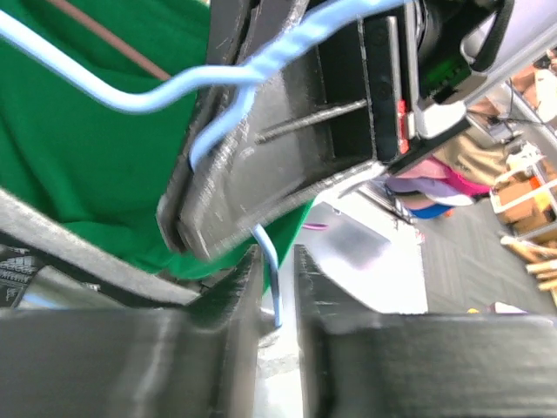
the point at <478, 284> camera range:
2549 mm
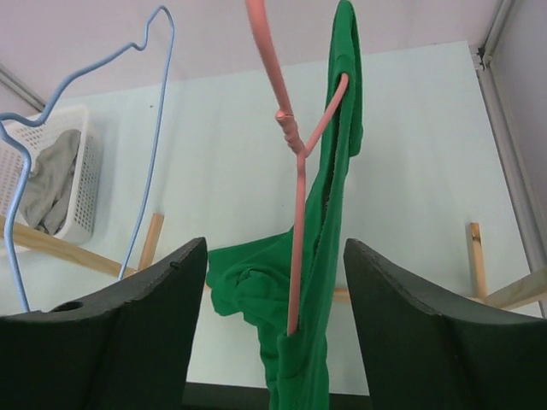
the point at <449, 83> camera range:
701 mm
